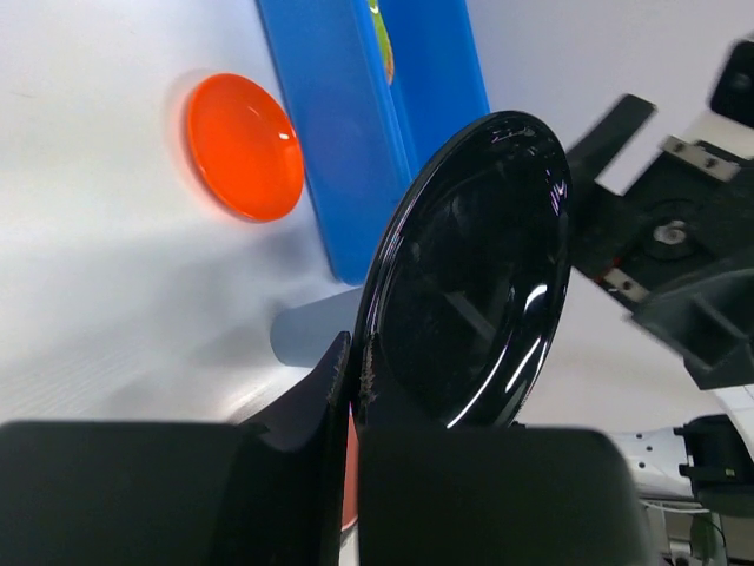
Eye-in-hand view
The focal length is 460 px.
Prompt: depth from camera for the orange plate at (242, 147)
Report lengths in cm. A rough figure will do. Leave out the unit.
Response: 47

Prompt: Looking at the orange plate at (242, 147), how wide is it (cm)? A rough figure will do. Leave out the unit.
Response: 15

